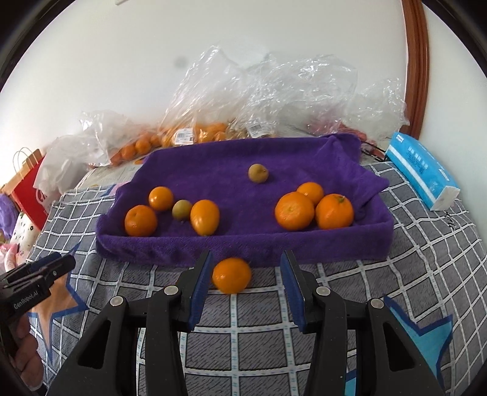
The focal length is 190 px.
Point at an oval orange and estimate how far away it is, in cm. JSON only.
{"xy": [204, 217], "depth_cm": 18.8}
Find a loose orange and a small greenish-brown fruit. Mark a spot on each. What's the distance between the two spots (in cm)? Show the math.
Loose orange: pixel (232, 275), depth ≈ 14.6 cm
Small greenish-brown fruit: pixel (182, 209), depth ≈ 21.0 cm
Difference in the image plane ≈ 8.3 cm
Depth difference = 21.0 - 14.6 = 6.4 cm
Total distance = √(difference in the image plane² + depth difference²) = √(8.3² + 6.4²) = 10.5 cm
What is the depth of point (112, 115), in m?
0.291
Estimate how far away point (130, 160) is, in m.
0.375
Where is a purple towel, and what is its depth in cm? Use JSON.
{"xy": [243, 244], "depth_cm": 15.5}
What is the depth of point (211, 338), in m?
0.124
